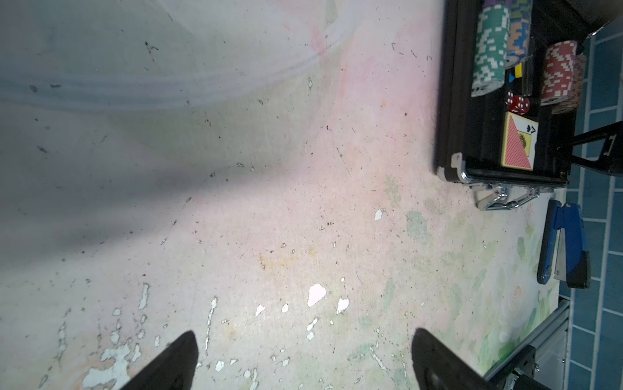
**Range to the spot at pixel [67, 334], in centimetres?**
About 12.8 centimetres.

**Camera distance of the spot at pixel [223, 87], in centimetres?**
About 15.3 centimetres.

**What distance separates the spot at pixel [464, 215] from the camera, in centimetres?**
About 30.0 centimetres.

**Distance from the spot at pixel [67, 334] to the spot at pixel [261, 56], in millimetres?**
About 207 millimetres.

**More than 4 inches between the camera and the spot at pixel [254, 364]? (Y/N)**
Y.

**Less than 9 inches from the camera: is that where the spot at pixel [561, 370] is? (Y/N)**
N.

